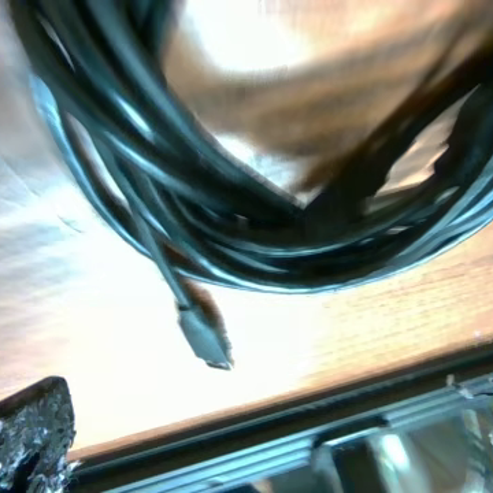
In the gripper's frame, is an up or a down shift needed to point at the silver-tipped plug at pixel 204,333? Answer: Down
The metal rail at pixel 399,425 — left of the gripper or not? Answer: No
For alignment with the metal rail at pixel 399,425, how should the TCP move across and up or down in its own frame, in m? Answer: 0.066 metres right, 0.141 metres down
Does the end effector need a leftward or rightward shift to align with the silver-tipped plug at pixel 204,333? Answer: Left
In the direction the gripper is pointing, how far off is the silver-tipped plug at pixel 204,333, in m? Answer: 0.069 metres
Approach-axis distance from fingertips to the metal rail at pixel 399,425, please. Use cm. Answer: 12.1 centimetres
